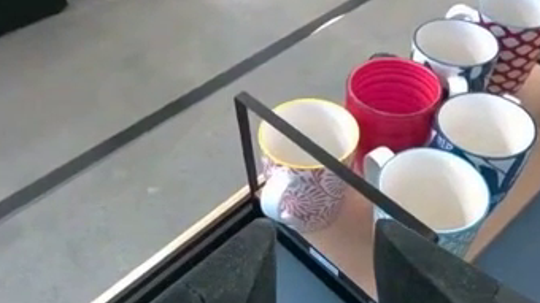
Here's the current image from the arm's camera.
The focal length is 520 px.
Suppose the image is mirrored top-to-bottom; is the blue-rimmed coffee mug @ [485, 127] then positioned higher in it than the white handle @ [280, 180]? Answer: no
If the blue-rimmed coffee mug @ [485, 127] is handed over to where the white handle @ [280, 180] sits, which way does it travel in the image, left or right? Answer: left
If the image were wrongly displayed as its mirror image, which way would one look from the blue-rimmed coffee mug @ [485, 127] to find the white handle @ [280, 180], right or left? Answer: right
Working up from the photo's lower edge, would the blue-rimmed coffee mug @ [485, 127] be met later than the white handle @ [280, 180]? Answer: yes
